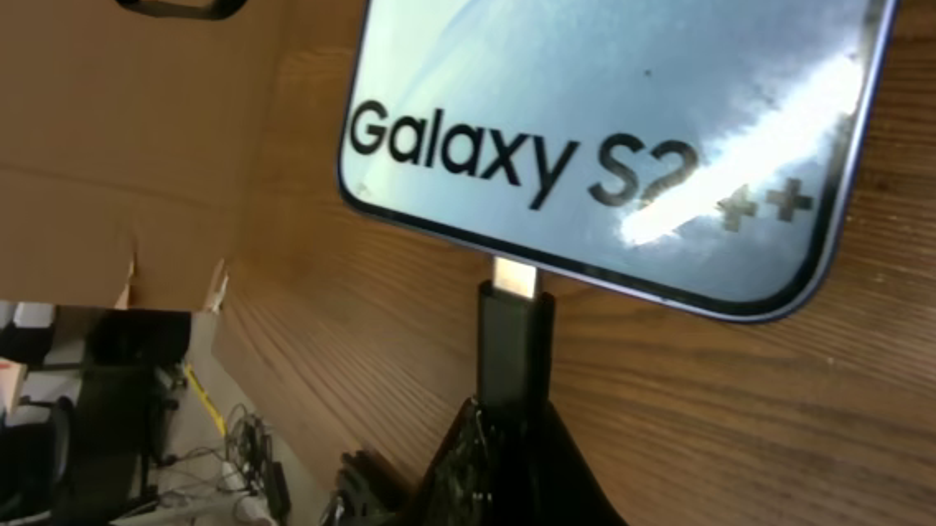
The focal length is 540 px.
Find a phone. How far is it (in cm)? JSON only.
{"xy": [613, 83], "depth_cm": 6.6}
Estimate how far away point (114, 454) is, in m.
2.80
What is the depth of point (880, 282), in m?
0.23
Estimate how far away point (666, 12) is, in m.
0.06
